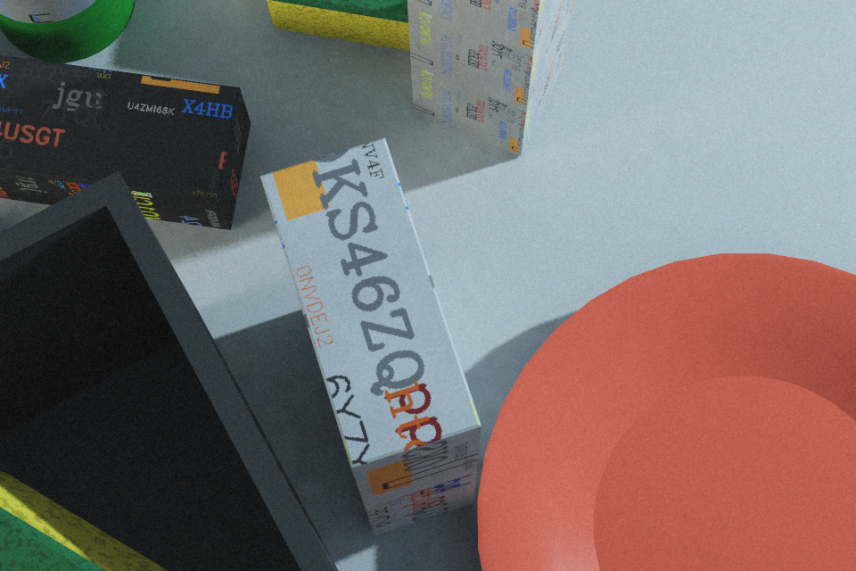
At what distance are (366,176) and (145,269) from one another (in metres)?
0.073

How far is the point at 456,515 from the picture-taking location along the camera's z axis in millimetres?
664

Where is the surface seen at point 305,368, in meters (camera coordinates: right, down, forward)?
(-0.049, 0.033, 0.680)

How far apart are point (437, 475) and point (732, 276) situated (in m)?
0.165

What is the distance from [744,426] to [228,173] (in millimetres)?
224

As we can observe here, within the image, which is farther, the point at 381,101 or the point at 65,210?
the point at 381,101

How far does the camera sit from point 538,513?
651mm

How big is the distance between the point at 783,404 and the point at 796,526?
0.048 meters

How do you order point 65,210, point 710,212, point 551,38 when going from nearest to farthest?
point 65,210 → point 551,38 → point 710,212

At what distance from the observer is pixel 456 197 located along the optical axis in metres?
0.698

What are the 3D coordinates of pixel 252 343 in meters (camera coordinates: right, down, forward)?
(-0.070, 0.023, 0.683)

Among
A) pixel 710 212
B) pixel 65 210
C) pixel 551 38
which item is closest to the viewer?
pixel 65 210

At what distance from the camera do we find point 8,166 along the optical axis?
0.661 m

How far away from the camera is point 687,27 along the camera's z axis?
28.21 inches

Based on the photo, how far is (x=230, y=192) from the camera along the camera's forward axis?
0.681 meters

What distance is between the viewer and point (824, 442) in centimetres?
66.6

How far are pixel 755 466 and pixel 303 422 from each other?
0.177m

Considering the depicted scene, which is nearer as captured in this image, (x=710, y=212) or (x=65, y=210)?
(x=65, y=210)

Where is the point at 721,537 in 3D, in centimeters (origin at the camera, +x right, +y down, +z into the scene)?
(11.2, 9.6, 65.7)

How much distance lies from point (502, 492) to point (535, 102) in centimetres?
15.2

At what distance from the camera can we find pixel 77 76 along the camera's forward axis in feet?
2.200

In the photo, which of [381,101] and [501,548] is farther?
[381,101]

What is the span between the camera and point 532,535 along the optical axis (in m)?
0.648
